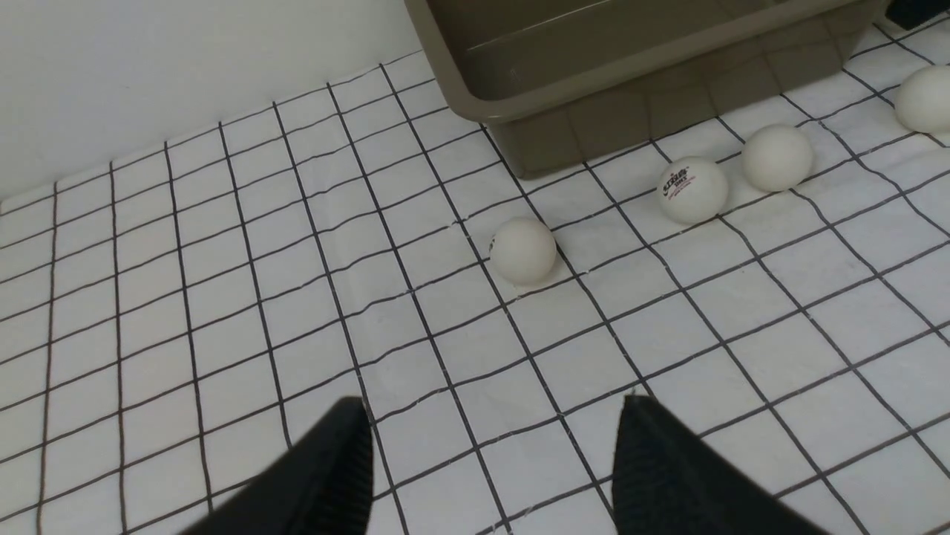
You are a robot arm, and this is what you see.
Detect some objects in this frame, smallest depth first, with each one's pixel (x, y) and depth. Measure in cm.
- brown plastic bin: [542, 111], 37.4 cm
- white ping pong ball: [523, 251], 38.4 cm
- white ping pong ball: [692, 190], 38.8 cm
- white ping pong ball: [778, 157], 39.5 cm

